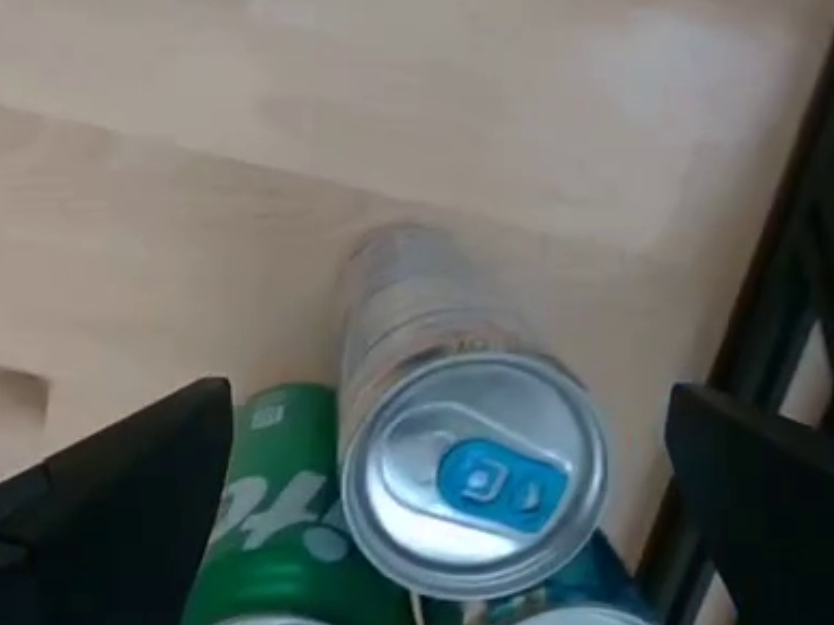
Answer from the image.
Q: From the camera's perspective on the wrist, up or down to point at the green can at 294,602?
A: For pointing at the green can at 294,602, the required shift in the wrist image is down.
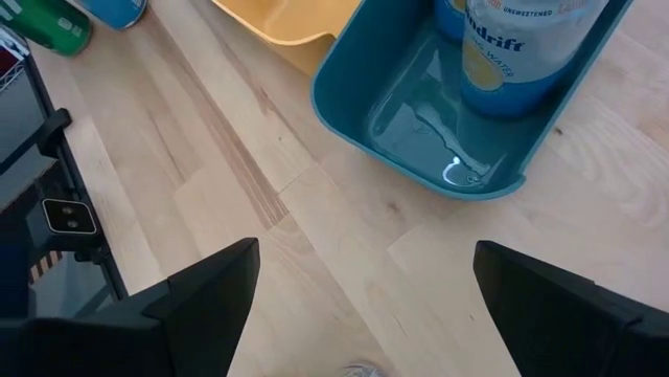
Q: From the camera's perspective on the wrist, up or down to point at the blue tray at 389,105?
A: For pointing at the blue tray, the required shift in the wrist image is up.
